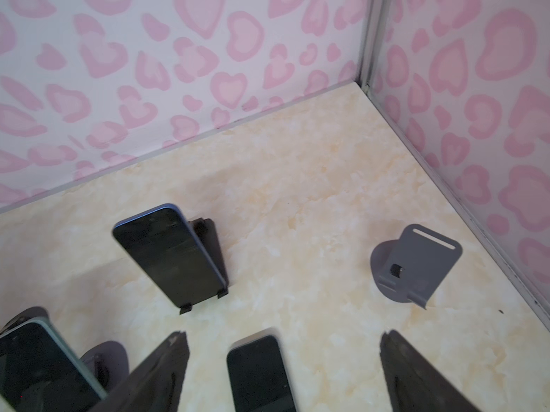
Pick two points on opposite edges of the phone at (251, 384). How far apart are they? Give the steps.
Physical span ≈ 6.9 cm
Endpoints: (232, 390), (286, 376)
Apparent span = √((286 − 232)² + (390 − 376)²) = 56 px
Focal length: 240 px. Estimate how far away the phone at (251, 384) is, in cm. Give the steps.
Depth = focal length × physical span / apparent span = 240 × 6.9 / 56 = 29.6 cm
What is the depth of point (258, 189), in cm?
42.0
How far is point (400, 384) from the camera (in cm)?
7.9
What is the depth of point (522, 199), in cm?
32.3
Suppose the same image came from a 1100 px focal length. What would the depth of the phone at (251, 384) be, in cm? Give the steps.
Depth = focal length × physical span / apparent span = 1100 × 6.9 / 56 = 135.5 cm
